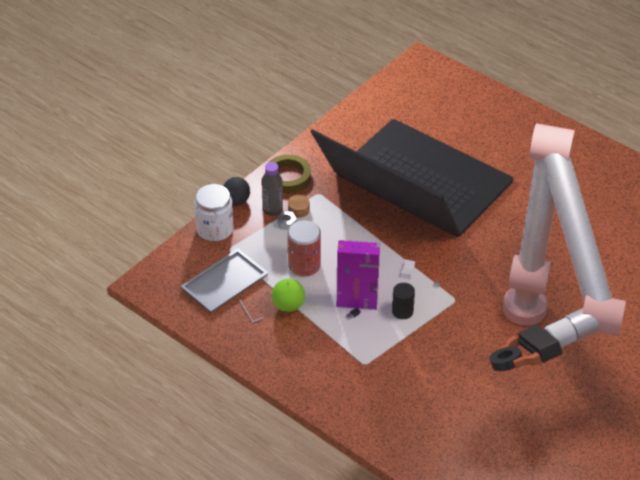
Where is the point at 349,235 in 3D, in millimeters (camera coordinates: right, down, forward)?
(68, -10, 3414)

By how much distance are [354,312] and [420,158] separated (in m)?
0.520

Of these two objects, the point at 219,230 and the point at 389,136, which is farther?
the point at 389,136

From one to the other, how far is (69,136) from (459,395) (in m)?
2.141

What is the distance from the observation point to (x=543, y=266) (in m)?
3.144

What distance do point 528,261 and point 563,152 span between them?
272 millimetres

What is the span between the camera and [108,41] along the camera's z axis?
16.910 ft

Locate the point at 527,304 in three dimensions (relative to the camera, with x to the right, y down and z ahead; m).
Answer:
(0.446, 0.139, 3.204)

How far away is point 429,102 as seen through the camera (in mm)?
3743

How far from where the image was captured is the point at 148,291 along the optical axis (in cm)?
329.6

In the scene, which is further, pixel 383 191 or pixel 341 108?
pixel 341 108

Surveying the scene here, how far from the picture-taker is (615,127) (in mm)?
4848

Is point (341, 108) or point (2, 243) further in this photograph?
point (2, 243)

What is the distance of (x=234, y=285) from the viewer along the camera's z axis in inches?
129.97

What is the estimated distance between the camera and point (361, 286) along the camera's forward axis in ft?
10.517

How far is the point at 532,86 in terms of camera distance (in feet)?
16.374

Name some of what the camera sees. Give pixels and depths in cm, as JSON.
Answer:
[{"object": "bottle", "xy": [272, 190], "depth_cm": 340.1}, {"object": "tray", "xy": [224, 281], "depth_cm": 331.0}]

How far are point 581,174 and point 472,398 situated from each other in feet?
2.438
